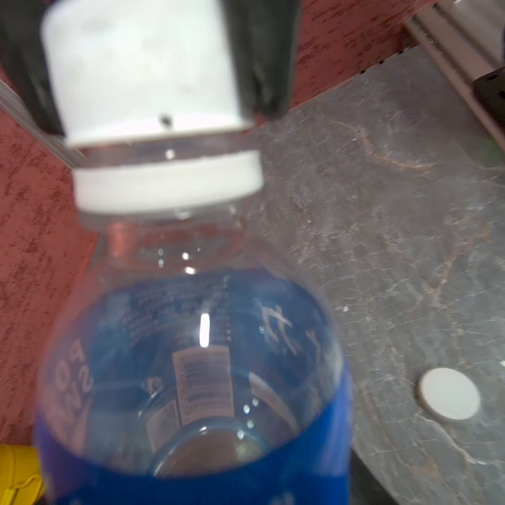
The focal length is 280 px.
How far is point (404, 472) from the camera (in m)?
0.23
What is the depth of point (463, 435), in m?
0.22
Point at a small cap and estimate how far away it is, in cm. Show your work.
Pixel: (447, 390)
Opposite edges: (433, 413), (466, 375)
Apparent size = sqrt((466 - 433)**2 + (413 - 375)**2) = 50 px
Actual size ~ 3.9 cm
Depth = focal length * actual size / apparent size = 280 * 3.9 / 50 = 21.8 cm
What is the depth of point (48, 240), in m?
0.63
